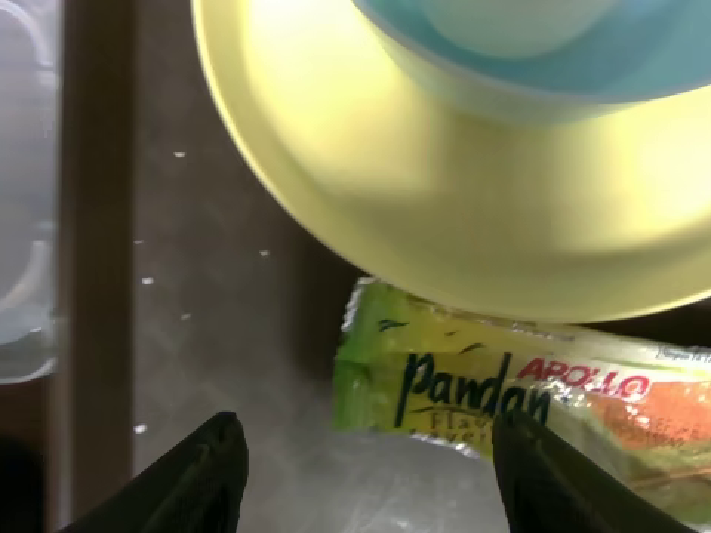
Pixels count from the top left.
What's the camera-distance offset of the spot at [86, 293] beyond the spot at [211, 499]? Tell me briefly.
That's about 2 inches.

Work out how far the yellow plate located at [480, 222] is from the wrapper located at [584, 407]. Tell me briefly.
2 inches

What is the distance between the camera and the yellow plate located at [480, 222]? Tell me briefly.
The camera is 5 inches from the yellow plate located at [480, 222].

